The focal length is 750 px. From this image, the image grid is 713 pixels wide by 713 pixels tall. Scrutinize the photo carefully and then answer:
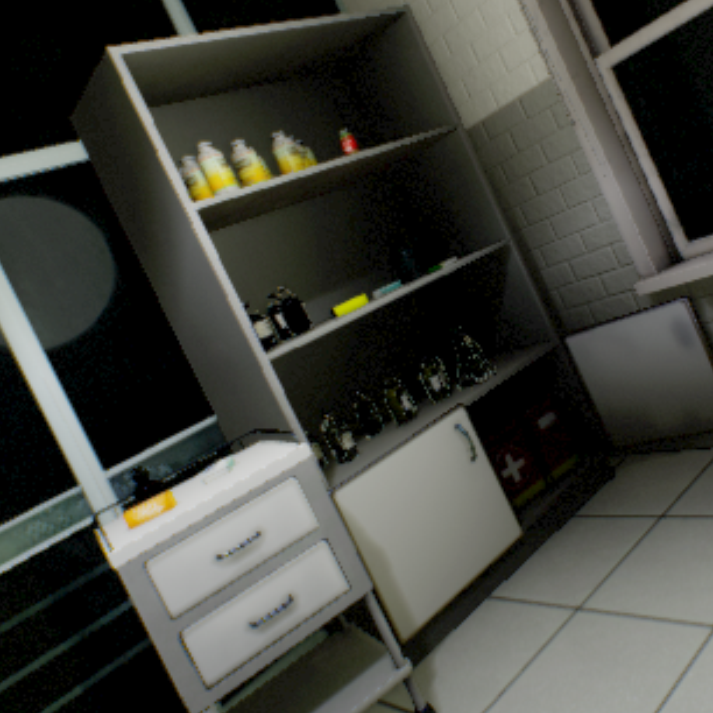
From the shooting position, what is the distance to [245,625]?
1928 millimetres

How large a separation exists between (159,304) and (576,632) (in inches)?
71.5

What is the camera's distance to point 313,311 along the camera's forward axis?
309 centimetres

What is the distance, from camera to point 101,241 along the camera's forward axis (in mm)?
2833

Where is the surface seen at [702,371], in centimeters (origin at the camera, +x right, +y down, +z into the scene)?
(130, 6, 263)

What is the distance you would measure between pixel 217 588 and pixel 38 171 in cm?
163

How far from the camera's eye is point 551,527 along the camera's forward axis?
2864 mm

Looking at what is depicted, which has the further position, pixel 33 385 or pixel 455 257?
pixel 455 257

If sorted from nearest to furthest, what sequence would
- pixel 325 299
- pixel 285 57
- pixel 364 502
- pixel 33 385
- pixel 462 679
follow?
1. pixel 462 679
2. pixel 364 502
3. pixel 33 385
4. pixel 285 57
5. pixel 325 299

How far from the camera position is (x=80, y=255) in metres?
2.79

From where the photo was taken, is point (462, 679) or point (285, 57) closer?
point (462, 679)

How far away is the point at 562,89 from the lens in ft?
8.69

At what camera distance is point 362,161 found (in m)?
2.77

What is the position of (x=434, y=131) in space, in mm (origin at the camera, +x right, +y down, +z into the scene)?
(316, -894, 2858)

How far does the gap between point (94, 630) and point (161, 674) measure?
0.89ft

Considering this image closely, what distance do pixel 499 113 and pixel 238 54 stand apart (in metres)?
1.05

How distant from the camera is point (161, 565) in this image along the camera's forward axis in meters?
1.88

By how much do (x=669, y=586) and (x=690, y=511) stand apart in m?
0.42

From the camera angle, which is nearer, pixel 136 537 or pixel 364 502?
pixel 136 537

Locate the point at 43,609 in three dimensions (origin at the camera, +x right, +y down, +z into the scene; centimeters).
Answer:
(-91, 75, 261)

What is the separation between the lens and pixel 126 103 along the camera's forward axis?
236cm

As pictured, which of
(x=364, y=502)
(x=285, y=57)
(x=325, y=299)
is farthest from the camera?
(x=325, y=299)

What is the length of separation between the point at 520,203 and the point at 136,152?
60.1 inches
